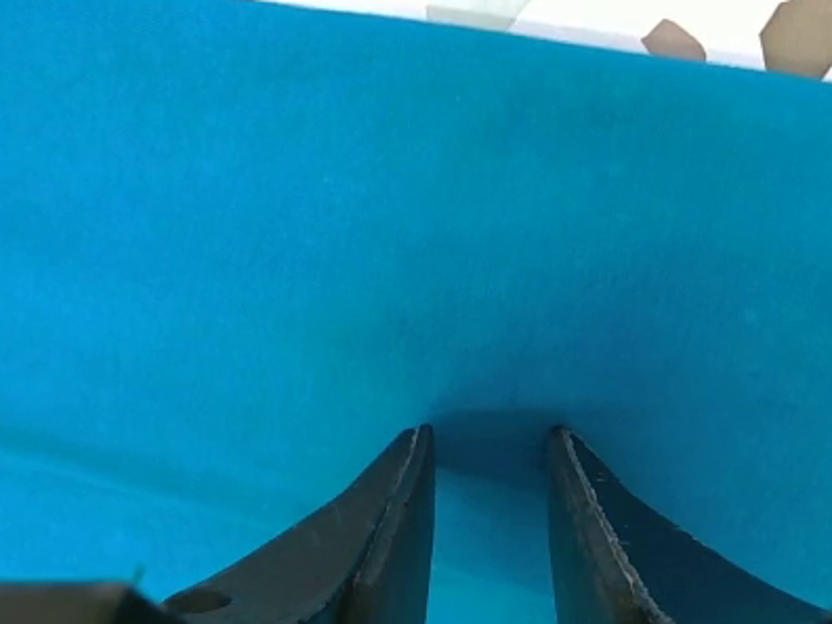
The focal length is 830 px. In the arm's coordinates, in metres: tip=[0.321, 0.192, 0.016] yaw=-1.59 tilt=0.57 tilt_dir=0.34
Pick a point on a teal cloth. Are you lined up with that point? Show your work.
Teal cloth: pixel (154, 253)
Going straight down, the gripper lands at: (495, 437)
Error right in the image ≈ -0.065 m
Error up in the image ≈ 0.033 m
Image right, in the arm's axes = (cos(yaw), sin(yaw)) = (cos(-1.59), sin(-1.59)) = (-0.019, -1.000)
Image up, in the arm's axes = (-sin(yaw), cos(yaw)) = (1.000, -0.019)
Move = error right × image right + error up × image up = -0.065 × (-0.019, -1.000) + 0.033 × (1.000, -0.019) = (0.034, 0.064) m
New position = tip + move = (0.321, 0.192) + (0.034, 0.064) = (0.355, 0.256) m
Length of the move = √(0.034² + 0.064²) = 0.072 m
Lined up (within 0.02 m)? 0.072 ≥ 0.02, so no
